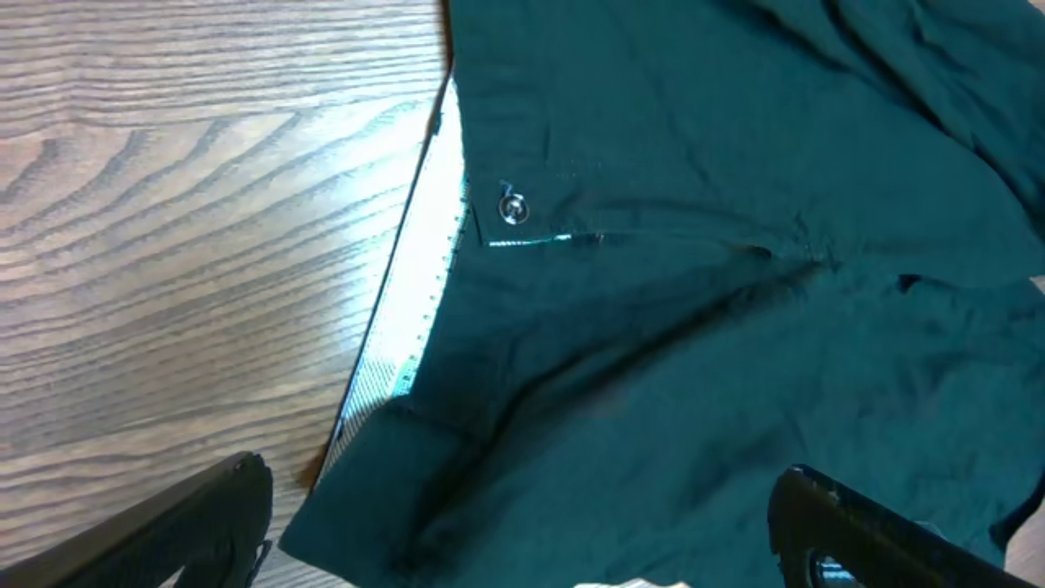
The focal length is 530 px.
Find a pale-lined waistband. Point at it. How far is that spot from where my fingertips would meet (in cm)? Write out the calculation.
Where the fingertips would meet: pixel (518, 483), depth ≈ 9.5 cm
Pale-lined waistband: pixel (409, 311), depth ≈ 25.6 cm
Ahead = object depth - fingertip depth = 25.6 - 9.5 = 16.1 cm
Right of the fingertips ≈ -5.4 cm
Down from the fingertips ≈ -2.6 cm
Straight-line distance = sqrt(ahead^2 + right^2 + down^2) = sqrt(16.1^2 + (-5.4)^2 + (-2.6)^2) = 17.2 cm
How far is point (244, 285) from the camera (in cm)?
23.4
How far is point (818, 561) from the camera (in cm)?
8.2
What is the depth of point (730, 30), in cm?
30.6
